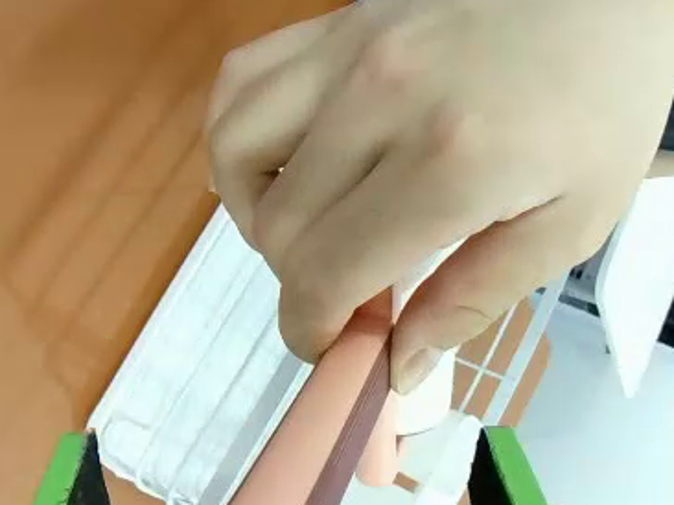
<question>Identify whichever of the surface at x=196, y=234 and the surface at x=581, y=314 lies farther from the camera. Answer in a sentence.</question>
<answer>I'd go with the surface at x=581, y=314.</answer>
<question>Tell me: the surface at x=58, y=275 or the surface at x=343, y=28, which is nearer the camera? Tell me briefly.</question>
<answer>The surface at x=343, y=28, it seems.</answer>
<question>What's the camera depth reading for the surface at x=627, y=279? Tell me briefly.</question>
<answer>Estimated at 1157 mm.</answer>
